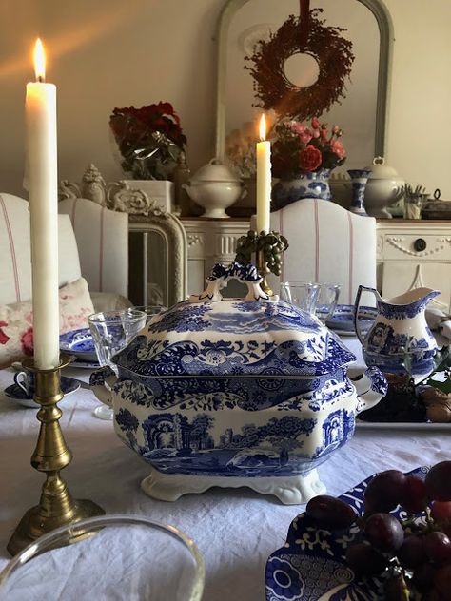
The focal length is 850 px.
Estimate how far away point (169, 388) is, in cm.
87.0
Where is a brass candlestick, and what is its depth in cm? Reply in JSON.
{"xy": [50, 465], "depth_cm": 86.1}
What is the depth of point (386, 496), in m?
0.772
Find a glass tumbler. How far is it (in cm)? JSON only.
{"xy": [113, 339], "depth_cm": 119.4}
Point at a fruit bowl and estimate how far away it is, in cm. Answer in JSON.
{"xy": [323, 558], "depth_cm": 77.0}
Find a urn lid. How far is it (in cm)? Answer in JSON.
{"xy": [234, 338], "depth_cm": 89.4}
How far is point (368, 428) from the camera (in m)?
1.087
